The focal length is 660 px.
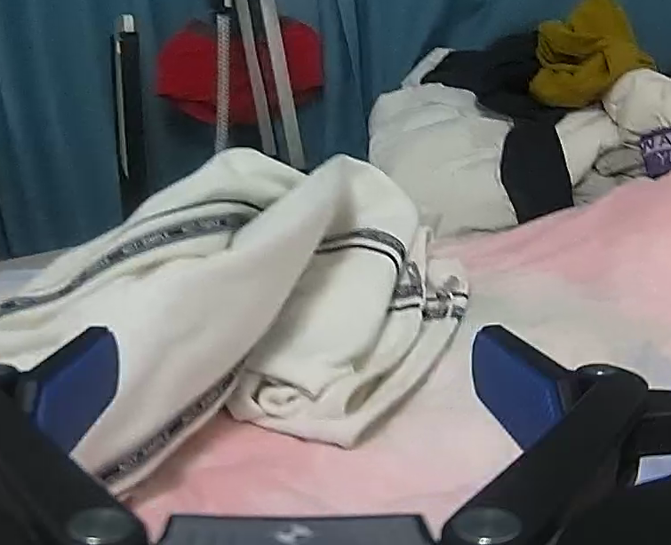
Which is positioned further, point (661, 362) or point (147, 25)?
point (147, 25)

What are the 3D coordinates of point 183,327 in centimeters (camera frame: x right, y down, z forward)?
(-9.2, 3.4, 39.5)

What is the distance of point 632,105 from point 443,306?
0.691 metres

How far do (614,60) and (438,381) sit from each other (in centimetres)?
85.1

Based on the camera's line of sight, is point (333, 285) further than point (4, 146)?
No

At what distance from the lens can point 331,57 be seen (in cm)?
155.2

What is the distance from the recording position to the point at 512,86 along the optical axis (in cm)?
121.1

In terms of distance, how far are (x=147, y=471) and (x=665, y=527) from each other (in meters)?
0.355

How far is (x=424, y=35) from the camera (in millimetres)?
1481

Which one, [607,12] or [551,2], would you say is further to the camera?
[551,2]

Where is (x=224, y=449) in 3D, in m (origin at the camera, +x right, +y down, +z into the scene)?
(-0.068, 0.113, 0.404)

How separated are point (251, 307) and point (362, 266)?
4.90 inches

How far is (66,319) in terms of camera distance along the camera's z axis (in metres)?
0.509

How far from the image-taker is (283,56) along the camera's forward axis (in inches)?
52.71

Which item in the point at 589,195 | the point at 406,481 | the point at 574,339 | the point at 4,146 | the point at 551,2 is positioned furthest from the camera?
the point at 4,146

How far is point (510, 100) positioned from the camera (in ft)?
3.858

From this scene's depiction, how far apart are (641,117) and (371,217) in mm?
651

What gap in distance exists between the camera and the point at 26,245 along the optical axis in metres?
1.910

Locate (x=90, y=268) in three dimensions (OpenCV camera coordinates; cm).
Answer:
(-21.3, 0.0, 55.0)

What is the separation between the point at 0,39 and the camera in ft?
5.445

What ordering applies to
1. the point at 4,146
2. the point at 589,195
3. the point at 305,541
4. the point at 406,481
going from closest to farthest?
the point at 305,541
the point at 406,481
the point at 589,195
the point at 4,146

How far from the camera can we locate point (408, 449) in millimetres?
381

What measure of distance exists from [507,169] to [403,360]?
2.229ft
